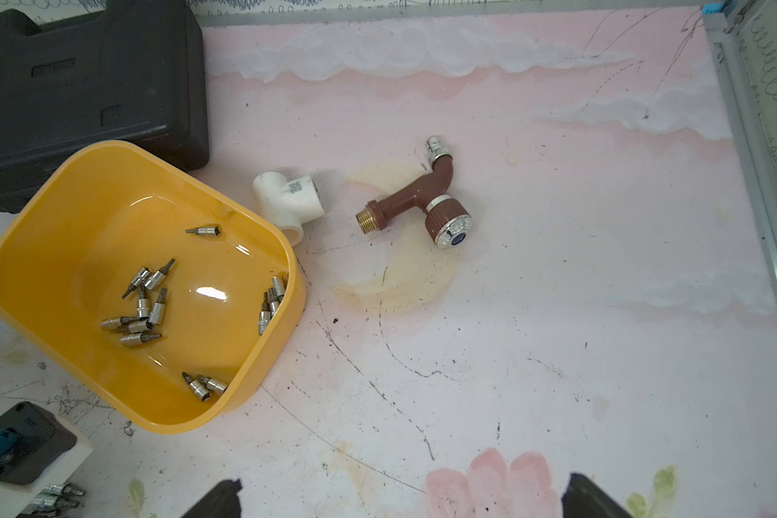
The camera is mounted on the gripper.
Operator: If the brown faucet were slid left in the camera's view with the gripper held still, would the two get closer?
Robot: yes
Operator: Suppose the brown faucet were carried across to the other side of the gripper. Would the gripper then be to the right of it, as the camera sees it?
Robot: yes
